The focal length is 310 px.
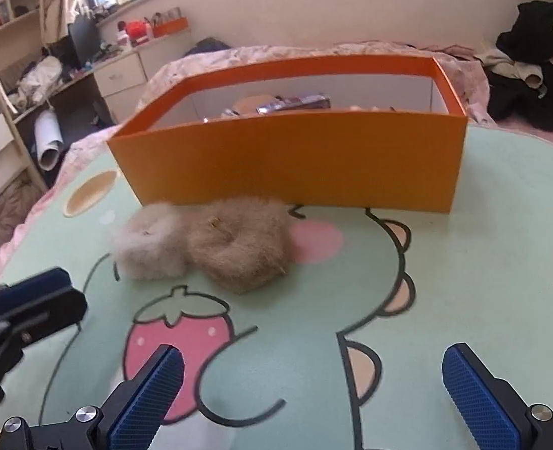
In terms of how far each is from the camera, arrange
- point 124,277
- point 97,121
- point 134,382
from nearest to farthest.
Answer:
point 134,382 → point 124,277 → point 97,121

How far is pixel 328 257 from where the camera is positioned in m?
0.170

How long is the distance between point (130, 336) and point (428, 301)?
16.4 centimetres

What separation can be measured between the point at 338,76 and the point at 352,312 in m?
0.207

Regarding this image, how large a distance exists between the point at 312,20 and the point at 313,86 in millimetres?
1275

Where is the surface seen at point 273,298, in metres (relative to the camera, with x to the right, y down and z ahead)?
(-0.002, 0.037, 0.157)

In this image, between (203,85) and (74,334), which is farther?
(203,85)

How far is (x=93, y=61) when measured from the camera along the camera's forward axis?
1480mm

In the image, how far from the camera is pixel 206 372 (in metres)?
0.133

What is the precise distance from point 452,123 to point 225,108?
23.1 centimetres

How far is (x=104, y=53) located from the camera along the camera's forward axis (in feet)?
4.947

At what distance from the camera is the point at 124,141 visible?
7.92 inches

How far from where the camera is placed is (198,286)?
0.571 ft

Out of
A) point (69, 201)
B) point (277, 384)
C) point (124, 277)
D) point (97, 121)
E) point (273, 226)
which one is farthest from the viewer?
point (97, 121)

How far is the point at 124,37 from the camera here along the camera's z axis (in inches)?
46.68

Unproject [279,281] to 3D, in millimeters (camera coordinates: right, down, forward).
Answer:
(1, 30, 164)

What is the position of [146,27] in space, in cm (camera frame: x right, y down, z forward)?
(-67.9, -100.4, 123.8)

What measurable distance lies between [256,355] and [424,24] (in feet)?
4.770

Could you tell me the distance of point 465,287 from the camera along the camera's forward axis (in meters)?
0.134

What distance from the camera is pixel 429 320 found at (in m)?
0.127

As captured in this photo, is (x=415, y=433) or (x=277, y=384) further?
(x=277, y=384)

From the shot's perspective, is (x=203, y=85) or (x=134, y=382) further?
(x=203, y=85)

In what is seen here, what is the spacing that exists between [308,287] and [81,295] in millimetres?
119
